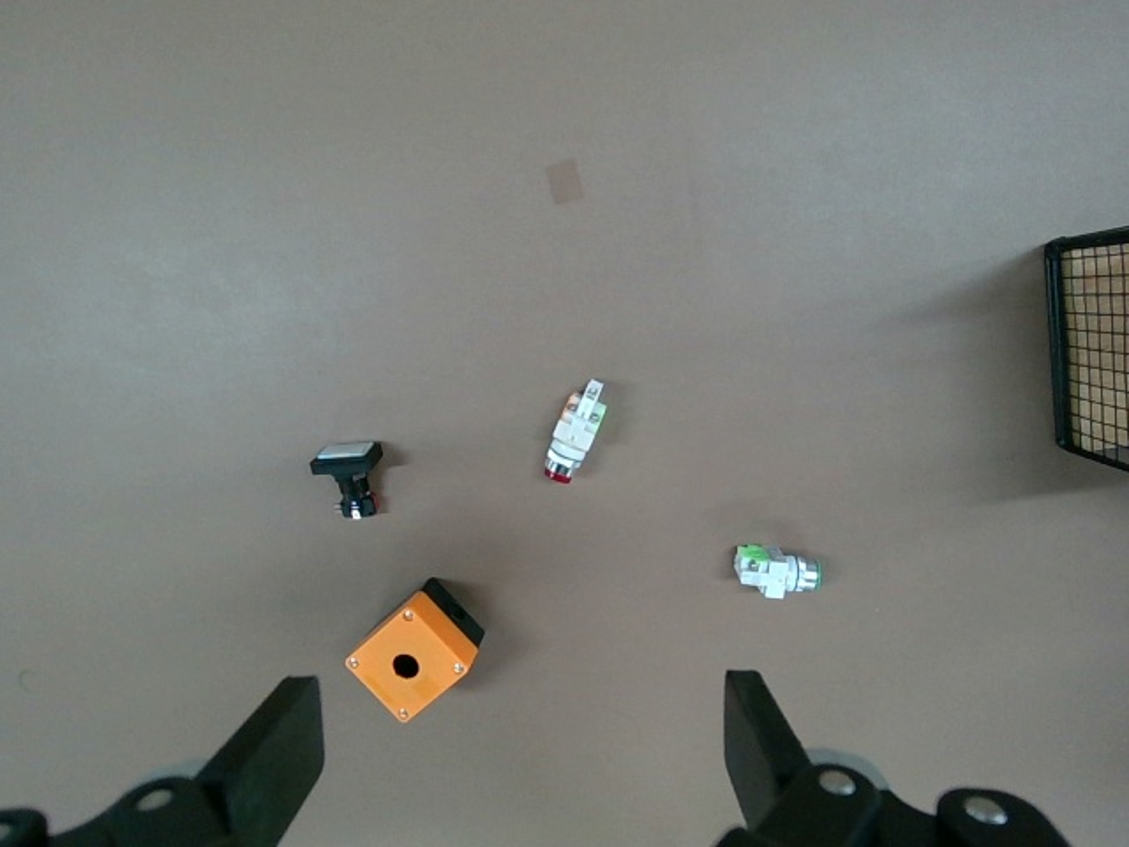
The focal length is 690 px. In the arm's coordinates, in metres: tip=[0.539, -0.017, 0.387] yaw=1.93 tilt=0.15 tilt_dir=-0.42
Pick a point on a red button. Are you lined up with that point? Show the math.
Red button: at (572, 431)
Going straight down, the gripper lands at: (610, 410)
Error right in the picture ≈ -0.027 m
Error up in the picture ≈ -0.010 m
Picture right, in the arm's axes = (cos(yaw), sin(yaw)) = (cos(1.93), sin(1.93)) = (-0.352, 0.936)
Picture up, in the arm's axes = (-sin(yaw), cos(yaw)) = (-0.936, -0.352)
Move = error right × picture right + error up × picture up = -0.027 × (-0.352, 0.936) + (-0.010) × (-0.936, -0.352) = (0.019, -0.022) m
Target = tip + move = (0.539, -0.017) + (0.019, -0.022) = (0.558, -0.039) m
Distance to move = √(0.019² + (-0.022)²) = 0.029 m
Lined up (within 0.02 m)? 0.029 ≥ 0.02, so no
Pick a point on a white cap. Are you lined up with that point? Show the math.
White cap: at (351, 479)
Going straight down, the gripper lands at: (610, 410)
Error right in the picture ≈ -0.212 m
Error up in the picture ≈ -0.052 m
Picture right, in the arm's axes = (cos(yaw), sin(yaw)) = (cos(1.93), sin(1.93)) = (-0.352, 0.936)
Picture up, in the arm's axes = (-sin(yaw), cos(yaw)) = (-0.936, -0.352)
Move = error right × picture right + error up × picture up = -0.212 × (-0.352, 0.936) + (-0.052) × (-0.936, -0.352) = (0.123, -0.180) m
Target = tip + move = (0.539, -0.017) + (0.123, -0.180) = (0.662, -0.197) m
Distance to move = √(0.123² + (-0.180)²) = 0.218 m
Lined up (within 0.02 m)? 0.218 ≥ 0.02, so no
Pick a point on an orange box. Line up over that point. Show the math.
Orange box: at (411, 646)
Going straight down, the gripper lands at: (610, 410)
Error right in the picture ≈ -0.157 m
Error up in the picture ≈ -0.178 m
Picture right, in the arm's axes = (cos(yaw), sin(yaw)) = (cos(1.93), sin(1.93)) = (-0.352, 0.936)
Picture up, in the arm's axes = (-sin(yaw), cos(yaw)) = (-0.936, -0.352)
Move = error right × picture right + error up × picture up = -0.157 × (-0.352, 0.936) + (-0.178) × (-0.936, -0.352) = (0.222, -0.084) m
Target = tip + move = (0.539, -0.017) + (0.222, -0.084) = (0.761, -0.101) m
Distance to move = √(0.222² + (-0.084)²) = 0.237 m
Already lined up (within 0.02 m)? 0.237 ≥ 0.02, so no
